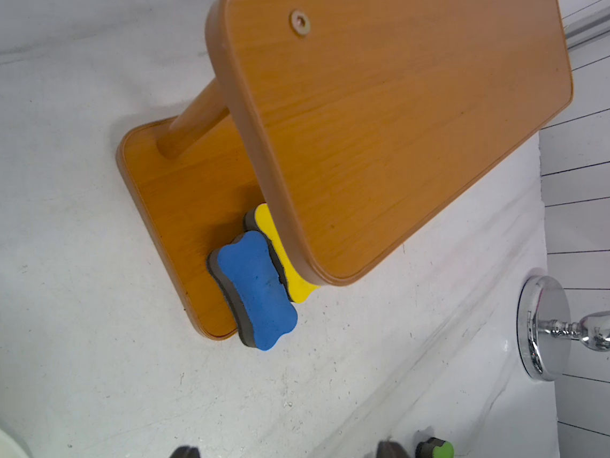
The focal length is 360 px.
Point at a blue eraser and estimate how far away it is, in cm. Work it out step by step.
Position in the image: (241, 267)
Endpoints: (232, 243), (277, 340)
Size in the image = √((277 − 232)² + (340 − 243)²) = 107 px
Real size ≈ 6.8 cm
Depth = focal length × real size ÷ size in the image = 360 × 6.8 ÷ 107 = 22.9 cm
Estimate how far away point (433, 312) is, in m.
0.400
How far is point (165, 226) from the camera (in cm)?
22.5
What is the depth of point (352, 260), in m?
0.127
